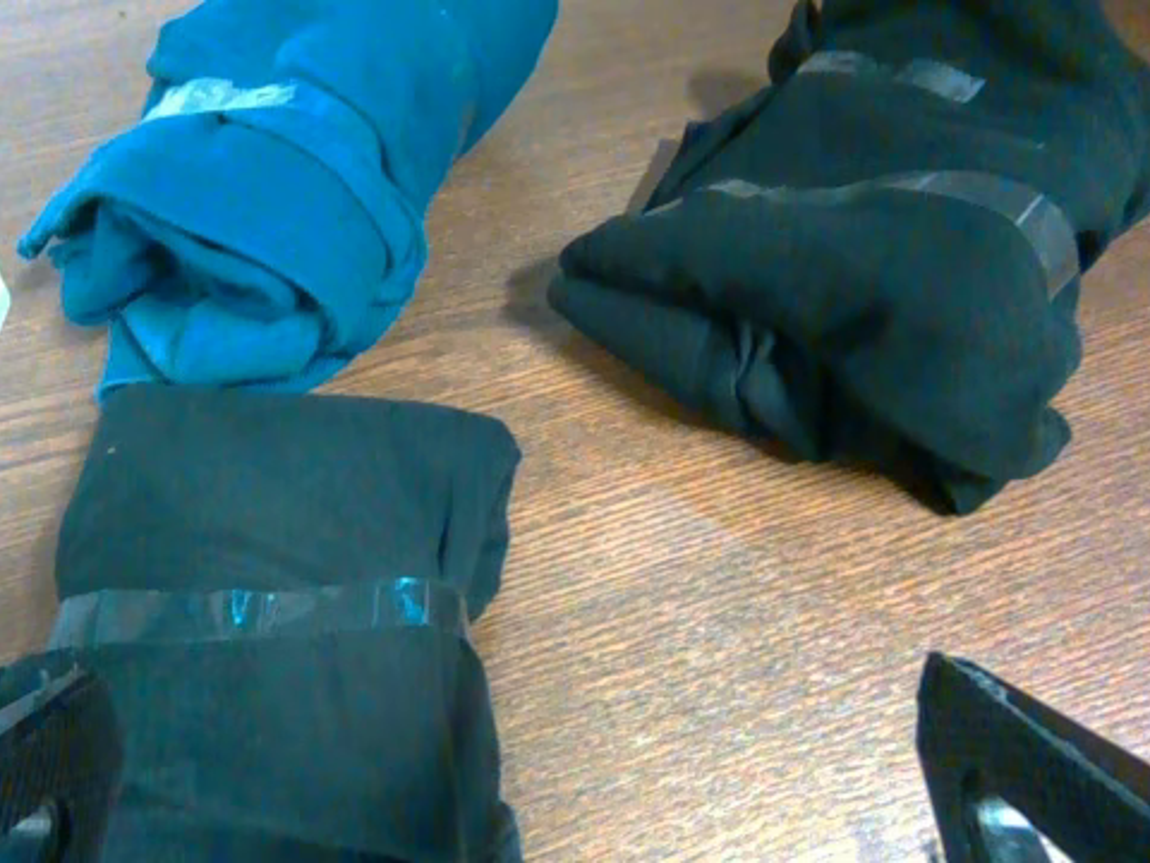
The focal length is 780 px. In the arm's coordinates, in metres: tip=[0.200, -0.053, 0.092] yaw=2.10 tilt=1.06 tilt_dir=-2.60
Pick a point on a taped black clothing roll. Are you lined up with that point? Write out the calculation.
Taped black clothing roll: pixel (834, 286)
Spot straight below the gripper: (495, 827)
Gap right in the picture ≈ 0.093 m
Gap up in the picture ≈ 0.127 m
Picture right, in the arm's axes = (cos(yaw), sin(yaw)) = (cos(2.10), sin(2.10)) = (-0.505, 0.863)
Picture up, in the arm's axes = (-sin(yaw), cos(yaw)) = (-0.863, -0.505)
Move = gap right · picture right + gap up · picture up = 0.093 · (-0.505, 0.863) + 0.127 · (-0.863, -0.505) = (-0.157, 0.016) m
Goal = tip + move = (0.200, -0.053) + (-0.157, 0.016) = (0.043, -0.037) m
Distance to move = √((-0.157)² + 0.016²) = 0.158 m
Lined up (within 0.02 m)? 0.158 ≥ 0.02, so no
